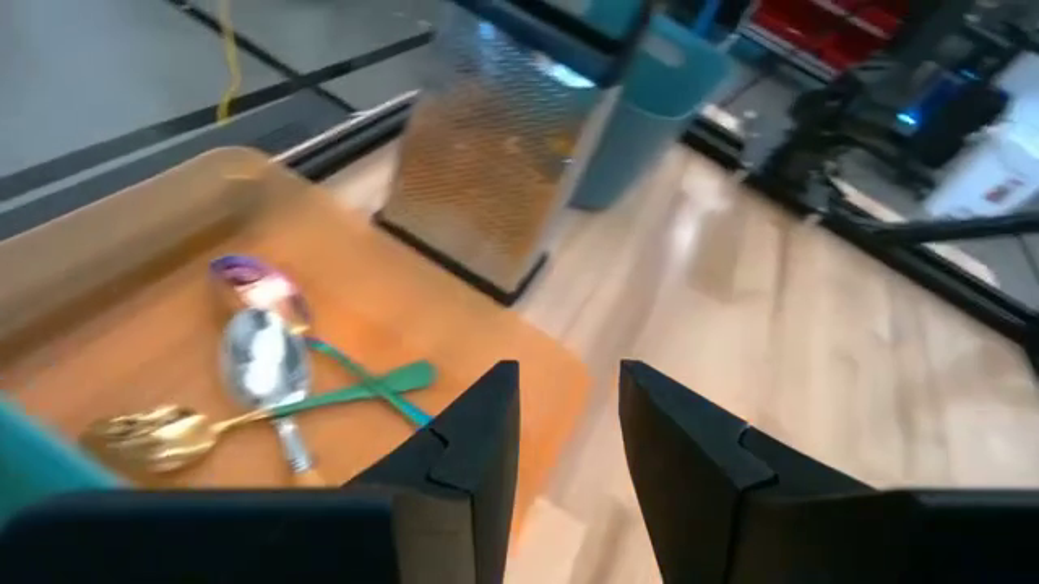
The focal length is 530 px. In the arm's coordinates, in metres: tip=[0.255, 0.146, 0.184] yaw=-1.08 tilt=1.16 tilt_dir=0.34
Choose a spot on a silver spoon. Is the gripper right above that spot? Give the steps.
Silver spoon: pixel (265, 365)
Spot straight below the gripper: below the image
Offset right in the image ≈ -0.099 m
Offset up in the image ≈ 0.106 m
Image right, in the arm's axes = (cos(yaw), sin(yaw)) = (cos(-1.08), sin(-1.08)) = (0.471, -0.882)
Image up, in the arm's axes = (-sin(yaw), cos(yaw)) = (0.882, 0.471)
Move = offset right * image right + offset up * image up = -0.099 * (0.471, -0.882) + 0.106 * (0.882, 0.471) = (0.047, 0.137) m
Target = tip + move = (0.255, 0.146) + (0.047, 0.137) = (0.302, 0.283) m
Length of the move = sqrt(0.047^2 + 0.137^2) = 0.145 m
Lined up (within 0.02 m)? 0.145 >= 0.02, so no
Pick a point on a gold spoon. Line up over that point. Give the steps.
Gold spoon: pixel (153, 440)
Spot straight below the gripper: below the image
Offset right in the image ≈ -0.129 m
Offset up in the image ≈ 0.055 m
Image right, in the arm's axes = (cos(yaw), sin(yaw)) = (cos(-1.08), sin(-1.08)) = (0.471, -0.882)
Image up, in the arm's axes = (-sin(yaw), cos(yaw)) = (0.882, 0.471)
Move = offset right * image right + offset up * image up = -0.129 * (0.471, -0.882) + 0.055 * (0.882, 0.471) = (-0.012, 0.140) m
Target = tip + move = (0.255, 0.146) + (-0.012, 0.140) = (0.243, 0.286) m
Length of the move = sqrt((-0.012)^2 + 0.140^2) = 0.141 m
Already lined up (within 0.02 m)? 0.141 >= 0.02, so no
